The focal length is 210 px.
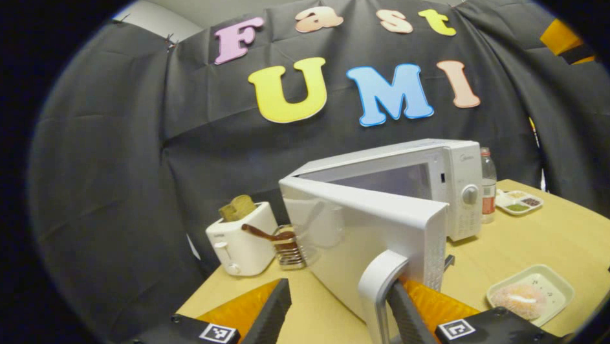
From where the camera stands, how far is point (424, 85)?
0.774 m

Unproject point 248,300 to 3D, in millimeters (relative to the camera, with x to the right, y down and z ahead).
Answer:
(-38, 88, 101)

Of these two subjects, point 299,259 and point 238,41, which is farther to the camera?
point 238,41

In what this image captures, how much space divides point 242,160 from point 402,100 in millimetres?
756

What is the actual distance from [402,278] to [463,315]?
64mm

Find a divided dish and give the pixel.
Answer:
(518, 202)

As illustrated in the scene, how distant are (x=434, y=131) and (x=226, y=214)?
35.49 inches

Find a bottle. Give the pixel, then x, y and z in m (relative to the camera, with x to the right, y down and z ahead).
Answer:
(488, 184), at (0.486, 0.026, 0.393)

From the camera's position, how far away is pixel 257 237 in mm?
520

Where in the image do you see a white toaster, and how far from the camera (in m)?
[240,245], 0.479 m

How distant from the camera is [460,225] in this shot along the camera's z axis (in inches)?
14.72

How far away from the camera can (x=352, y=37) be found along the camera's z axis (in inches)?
31.79

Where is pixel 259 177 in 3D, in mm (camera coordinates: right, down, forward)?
(-190, 23, 852)

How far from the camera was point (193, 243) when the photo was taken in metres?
0.885

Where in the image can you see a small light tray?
(558,281)

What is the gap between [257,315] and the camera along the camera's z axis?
0.085m

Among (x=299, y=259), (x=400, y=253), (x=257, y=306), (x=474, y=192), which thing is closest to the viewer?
(x=257, y=306)

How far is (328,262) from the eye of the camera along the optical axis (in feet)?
0.937

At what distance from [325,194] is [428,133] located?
79.6 centimetres

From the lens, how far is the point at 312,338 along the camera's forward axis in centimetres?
24.3

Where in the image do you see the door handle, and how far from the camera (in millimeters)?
(381, 297), 109 millimeters

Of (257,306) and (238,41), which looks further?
(238,41)

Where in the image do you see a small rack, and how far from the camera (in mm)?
(288, 245), 504 mm
